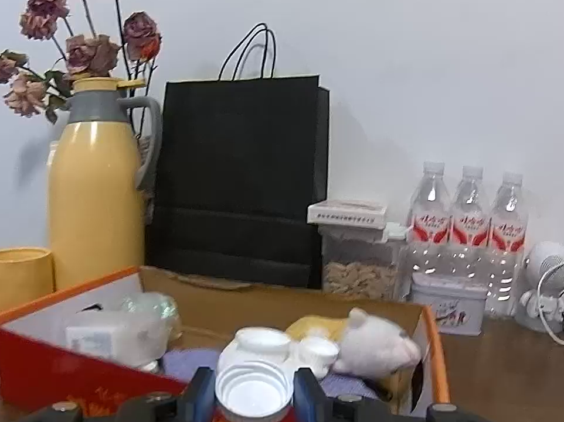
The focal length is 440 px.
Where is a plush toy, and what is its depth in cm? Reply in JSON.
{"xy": [375, 345], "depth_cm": 30.5}
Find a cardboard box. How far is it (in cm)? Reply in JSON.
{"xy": [40, 374], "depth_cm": 27.9}
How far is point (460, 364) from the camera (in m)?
0.439
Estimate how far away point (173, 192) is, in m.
0.654
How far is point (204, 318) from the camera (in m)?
0.483
